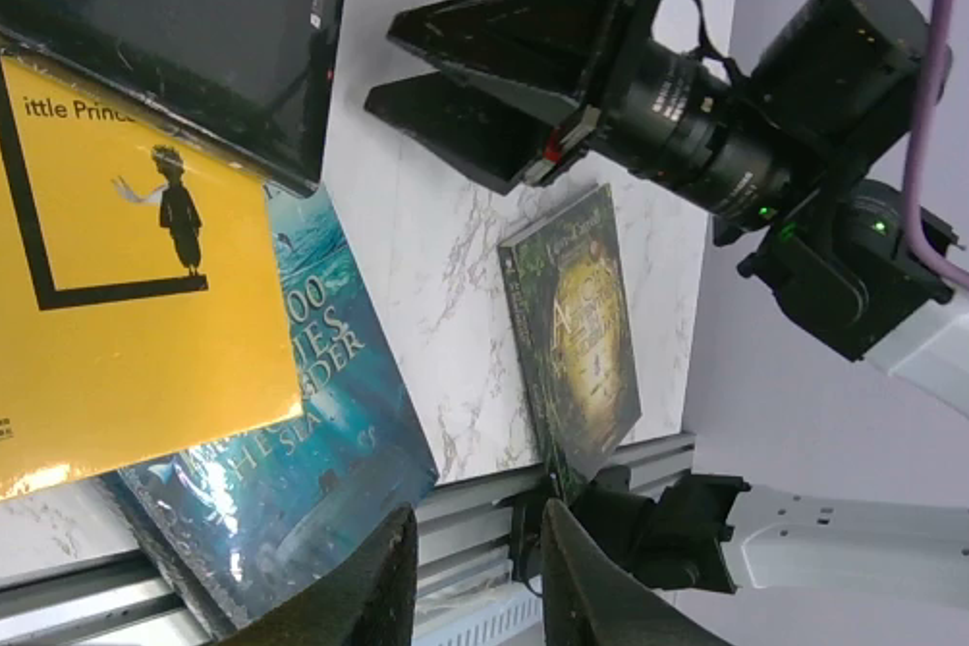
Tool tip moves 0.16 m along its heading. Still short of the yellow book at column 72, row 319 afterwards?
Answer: no
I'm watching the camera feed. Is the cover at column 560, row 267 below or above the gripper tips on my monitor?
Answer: In the image, the cover at column 560, row 267 is above the gripper tips.
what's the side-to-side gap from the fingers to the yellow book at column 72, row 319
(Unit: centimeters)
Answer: Close to 13.1 cm left.
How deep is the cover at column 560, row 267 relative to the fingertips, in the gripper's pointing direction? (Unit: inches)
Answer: Estimated 13.7 in.
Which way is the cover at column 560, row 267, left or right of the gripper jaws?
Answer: Hmm, right.
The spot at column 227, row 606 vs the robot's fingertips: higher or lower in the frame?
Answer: The spot at column 227, row 606 is lower in the frame.
